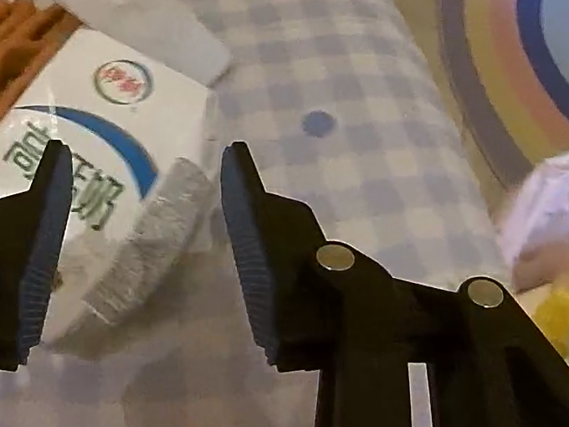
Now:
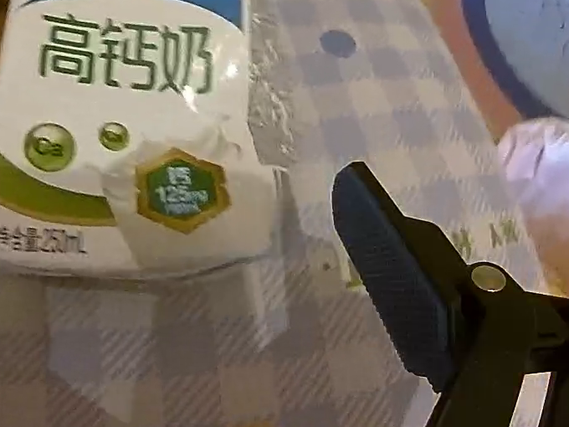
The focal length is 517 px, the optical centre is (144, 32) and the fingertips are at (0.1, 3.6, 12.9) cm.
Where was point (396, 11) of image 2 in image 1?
[380, 83]
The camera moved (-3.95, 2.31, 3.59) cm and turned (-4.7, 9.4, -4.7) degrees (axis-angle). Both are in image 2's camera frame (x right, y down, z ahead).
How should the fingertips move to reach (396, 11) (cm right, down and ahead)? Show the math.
Same point in image 1: (380, 83)
Lens distortion: significant, but it mostly cancels in the depth
With the camera's turn undone = (380, 83) rotated by (4.7, -9.4, 4.7) degrees = (280, 53)
Disparity in x = 280 - 396 = -116 px
Pixels from centre = 280 - 144 = 136 px
Depth = (focal length * move right - pixels from centre * move ahead) / disparity = (517 * (-3.95) - 136 * 3.59) / (-116) = (-2042.15 - 488.24) / (-116) = -2530.39 / (-116) = 21.8 cm
Right of the camera: about 11.6 cm
Down from the camera: about -1.0 cm
Offset = (right, down, depth) - fingertips = (11.6, -1.0, 21.8) - (0.1, 3.6, 12.9) = (11.5, -4.6, 8.9) cm
Between the fingers? no
